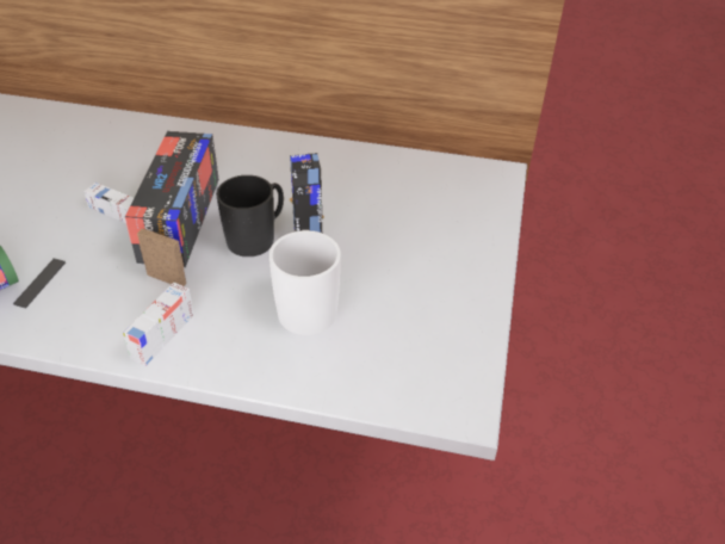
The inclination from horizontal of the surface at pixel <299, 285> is 90°.
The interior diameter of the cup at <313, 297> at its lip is 86 millimetres.
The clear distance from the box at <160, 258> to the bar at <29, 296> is 132 millimetres.
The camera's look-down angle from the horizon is 44°.
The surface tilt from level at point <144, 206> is 0°.
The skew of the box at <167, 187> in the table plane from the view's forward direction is 5°.
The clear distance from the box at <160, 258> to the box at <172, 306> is 40 millimetres.
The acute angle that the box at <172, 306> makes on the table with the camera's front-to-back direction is 27°.
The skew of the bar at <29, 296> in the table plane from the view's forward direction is 17°.
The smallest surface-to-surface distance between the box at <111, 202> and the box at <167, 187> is 20 millimetres.
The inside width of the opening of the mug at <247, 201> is 77 millimetres.
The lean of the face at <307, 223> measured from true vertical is 0°.
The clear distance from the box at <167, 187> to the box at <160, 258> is 12 millimetres.
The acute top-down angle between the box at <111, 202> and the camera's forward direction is 63°.
